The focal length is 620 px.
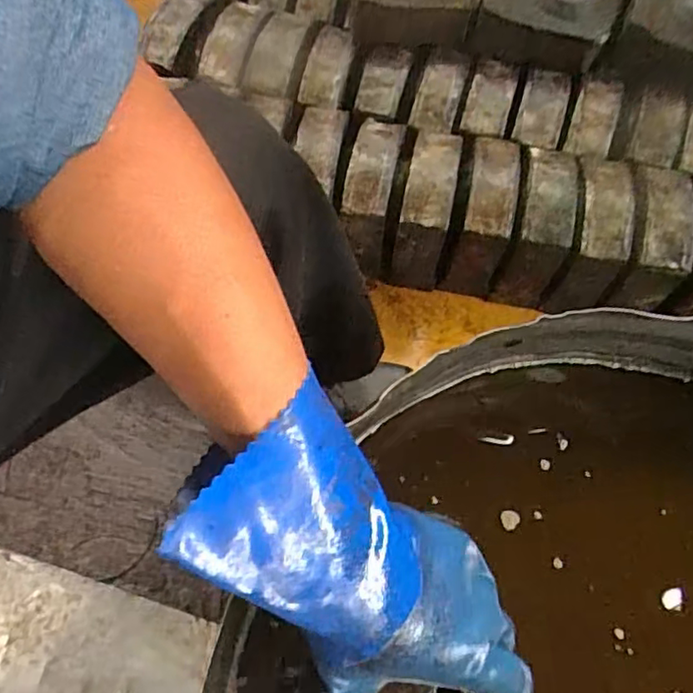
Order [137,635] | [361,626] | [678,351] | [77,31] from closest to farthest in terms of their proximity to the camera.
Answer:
1. [77,31]
2. [361,626]
3. [678,351]
4. [137,635]

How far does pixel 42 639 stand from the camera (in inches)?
27.90

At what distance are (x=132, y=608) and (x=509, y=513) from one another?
482 mm

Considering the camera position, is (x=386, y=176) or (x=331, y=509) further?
(x=386, y=176)

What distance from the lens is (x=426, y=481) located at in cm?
49.3

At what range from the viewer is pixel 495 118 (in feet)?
2.830

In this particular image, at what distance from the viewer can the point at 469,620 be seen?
12.44 inches

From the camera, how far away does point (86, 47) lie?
0.788 ft

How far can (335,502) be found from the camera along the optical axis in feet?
0.938

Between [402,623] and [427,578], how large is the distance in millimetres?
26

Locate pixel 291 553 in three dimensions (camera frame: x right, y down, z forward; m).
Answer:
(-0.024, 0.093, 0.276)

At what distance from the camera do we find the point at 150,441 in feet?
2.684

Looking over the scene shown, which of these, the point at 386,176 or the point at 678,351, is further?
the point at 386,176

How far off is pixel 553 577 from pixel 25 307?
16.08 inches

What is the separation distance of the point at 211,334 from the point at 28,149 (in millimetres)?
101

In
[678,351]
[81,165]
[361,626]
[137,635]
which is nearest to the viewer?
[81,165]

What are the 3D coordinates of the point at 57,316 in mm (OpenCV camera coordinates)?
(-162, -17, 347)

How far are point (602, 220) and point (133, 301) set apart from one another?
682 millimetres

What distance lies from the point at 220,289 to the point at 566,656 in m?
0.371

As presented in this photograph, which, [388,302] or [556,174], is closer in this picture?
[556,174]

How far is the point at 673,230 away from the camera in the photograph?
0.776 m

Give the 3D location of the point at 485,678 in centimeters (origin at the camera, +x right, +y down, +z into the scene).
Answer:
(7.2, 17.2, 31.8)

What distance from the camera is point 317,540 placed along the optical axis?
27.9 centimetres
